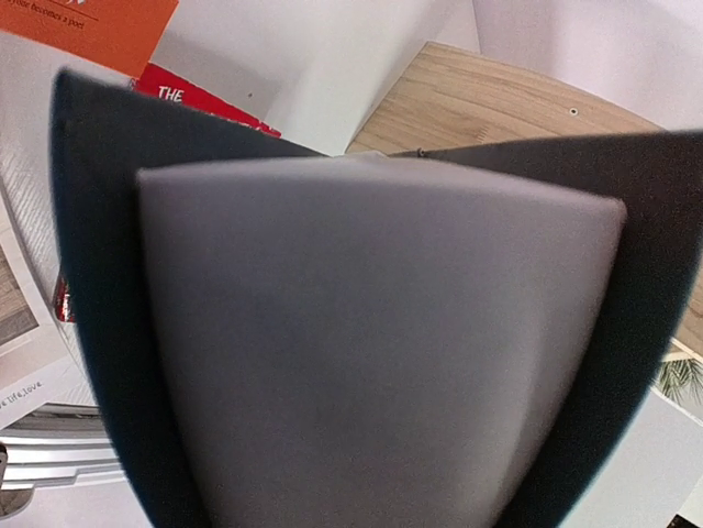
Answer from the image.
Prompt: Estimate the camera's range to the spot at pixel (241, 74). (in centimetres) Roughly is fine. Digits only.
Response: 27

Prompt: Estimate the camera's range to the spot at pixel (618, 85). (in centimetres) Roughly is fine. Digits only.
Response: 43

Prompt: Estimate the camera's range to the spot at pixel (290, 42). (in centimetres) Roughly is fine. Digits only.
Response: 28

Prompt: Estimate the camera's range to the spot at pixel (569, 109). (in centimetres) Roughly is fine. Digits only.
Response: 33

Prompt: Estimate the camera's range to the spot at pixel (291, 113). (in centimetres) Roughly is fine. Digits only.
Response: 33

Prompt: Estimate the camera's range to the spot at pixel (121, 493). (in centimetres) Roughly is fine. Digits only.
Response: 38

